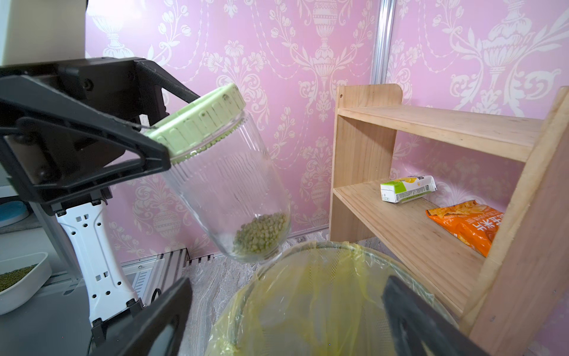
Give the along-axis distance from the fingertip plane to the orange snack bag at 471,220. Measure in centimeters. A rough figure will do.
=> 23 cm more.
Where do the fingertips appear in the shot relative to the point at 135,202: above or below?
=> In the shot, the fingertips are below the point at 135,202.
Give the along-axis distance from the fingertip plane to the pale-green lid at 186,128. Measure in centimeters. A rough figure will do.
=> 5 cm more.
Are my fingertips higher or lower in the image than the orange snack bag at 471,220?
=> In the image, the fingertips appear lower than the orange snack bag at 471,220.
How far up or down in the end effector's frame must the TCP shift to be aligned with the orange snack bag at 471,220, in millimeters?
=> Move the gripper 147 mm down.
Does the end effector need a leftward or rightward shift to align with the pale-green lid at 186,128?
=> It's left for the pale-green lid at 186,128.
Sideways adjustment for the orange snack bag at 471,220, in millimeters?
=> 341 mm right, more or less.
